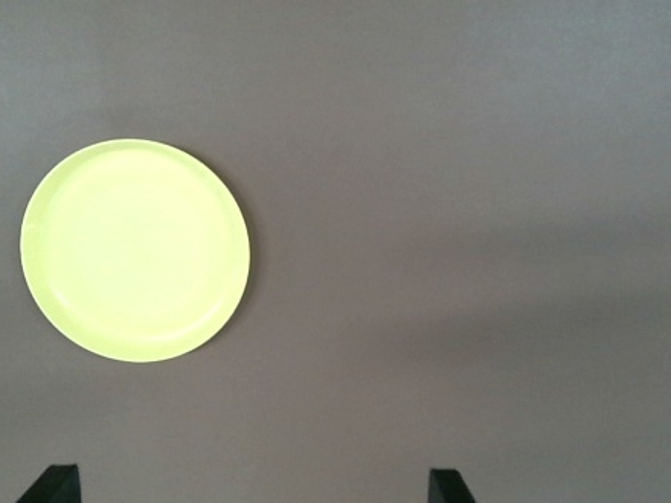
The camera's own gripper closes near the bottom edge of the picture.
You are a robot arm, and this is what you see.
How far are you from the yellow plate near x=134, y=237? Measure from the fingertips. [cm] Digits only.
=> 36.1
